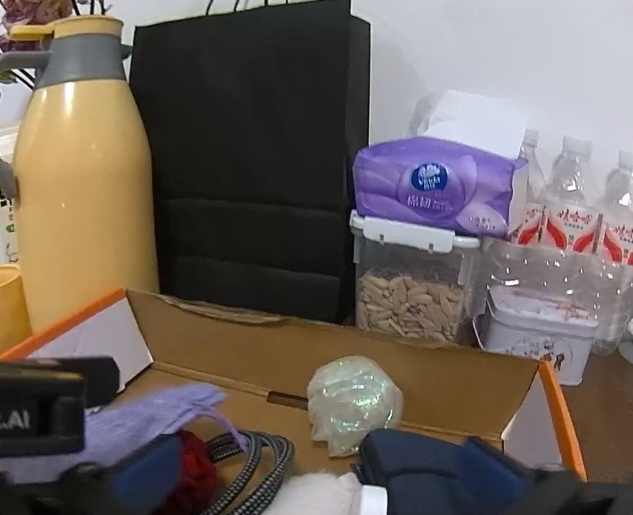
How far is the white bottle seen at (320, 514) from me, looking through this camera? (in mm)
153

which of the spot at pixel (443, 236) and the spot at pixel (9, 210) does the camera see from farther away
spot at pixel (9, 210)

Between the white bottle seen at (320, 514) and the spot at pixel (415, 358), how far is it? (in mm)
154

How far away from the viewer does the spot at pixel (415, 358) sit? (in mm)
289

